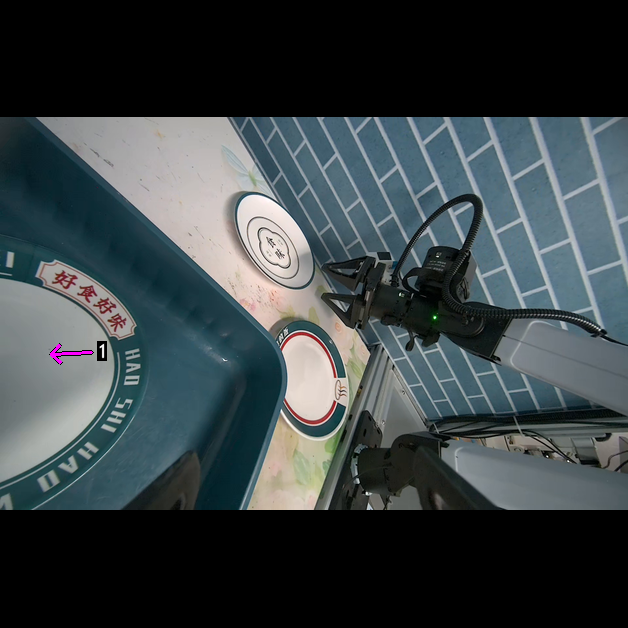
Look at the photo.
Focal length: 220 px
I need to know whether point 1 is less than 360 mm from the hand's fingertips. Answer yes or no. Yes.
